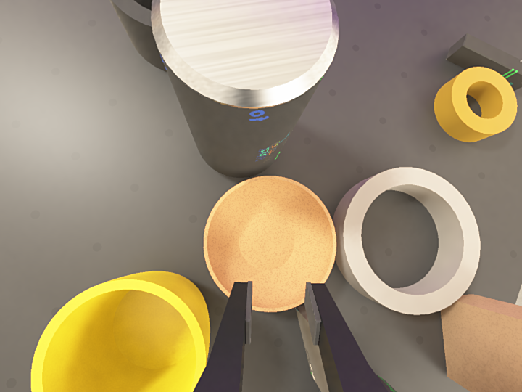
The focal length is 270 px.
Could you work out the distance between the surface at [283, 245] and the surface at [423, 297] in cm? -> 10.0
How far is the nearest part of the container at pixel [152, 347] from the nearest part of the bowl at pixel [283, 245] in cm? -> 1.2
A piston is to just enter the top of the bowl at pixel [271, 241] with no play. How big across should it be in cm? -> 8.2
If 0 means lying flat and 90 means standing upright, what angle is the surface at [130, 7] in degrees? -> 0
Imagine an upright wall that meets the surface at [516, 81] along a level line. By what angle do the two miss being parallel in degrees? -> 0
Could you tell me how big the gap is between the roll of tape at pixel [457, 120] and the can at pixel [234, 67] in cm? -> 13.5
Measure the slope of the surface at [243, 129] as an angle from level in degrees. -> 90
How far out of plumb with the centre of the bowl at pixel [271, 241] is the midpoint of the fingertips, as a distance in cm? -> 2.3
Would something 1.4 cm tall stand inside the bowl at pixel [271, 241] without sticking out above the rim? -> yes
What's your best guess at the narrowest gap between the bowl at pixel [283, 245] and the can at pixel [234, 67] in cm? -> 0.5
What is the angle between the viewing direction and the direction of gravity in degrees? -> 10
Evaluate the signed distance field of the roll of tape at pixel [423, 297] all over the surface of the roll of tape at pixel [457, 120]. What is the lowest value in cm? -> 5.2
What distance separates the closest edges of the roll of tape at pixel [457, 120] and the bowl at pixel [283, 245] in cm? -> 13.4
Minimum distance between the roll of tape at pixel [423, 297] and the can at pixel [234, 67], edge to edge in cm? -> 6.0
